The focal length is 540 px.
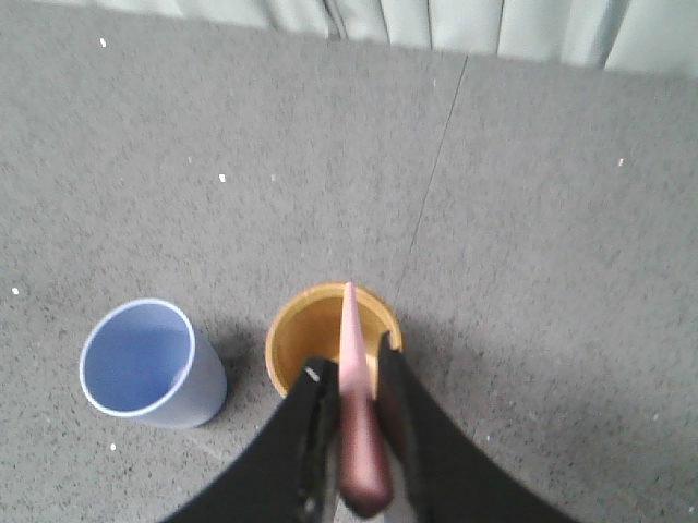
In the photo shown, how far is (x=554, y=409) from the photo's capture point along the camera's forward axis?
0.406 metres

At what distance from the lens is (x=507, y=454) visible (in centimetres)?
39.5

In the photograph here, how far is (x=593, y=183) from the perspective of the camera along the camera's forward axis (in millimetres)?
495

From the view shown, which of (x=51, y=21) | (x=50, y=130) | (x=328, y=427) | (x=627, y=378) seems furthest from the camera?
(x=51, y=21)

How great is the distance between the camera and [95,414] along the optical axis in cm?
44.9

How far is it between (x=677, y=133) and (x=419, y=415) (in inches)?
21.03

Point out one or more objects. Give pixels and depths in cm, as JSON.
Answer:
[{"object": "bamboo cylinder", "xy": [308, 337], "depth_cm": 36.7}, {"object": "blue cup", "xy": [151, 365], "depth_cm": 42.2}, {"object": "pale pink chopstick", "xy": [349, 318], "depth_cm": 14.2}]

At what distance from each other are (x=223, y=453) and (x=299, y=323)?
0.494 ft

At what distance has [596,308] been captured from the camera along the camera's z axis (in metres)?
0.439

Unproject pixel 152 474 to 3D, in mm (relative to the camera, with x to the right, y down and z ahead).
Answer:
(-150, 175, 421)

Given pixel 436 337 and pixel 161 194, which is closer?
pixel 436 337

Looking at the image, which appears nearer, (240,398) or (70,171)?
(240,398)

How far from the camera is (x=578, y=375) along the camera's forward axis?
41.5cm

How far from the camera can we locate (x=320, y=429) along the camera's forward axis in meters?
0.085

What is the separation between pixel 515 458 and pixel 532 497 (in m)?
0.365

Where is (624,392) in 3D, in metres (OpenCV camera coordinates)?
(0.208, 0.108, 0.405)

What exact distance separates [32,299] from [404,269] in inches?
13.81

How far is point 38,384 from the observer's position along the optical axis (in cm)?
46.9
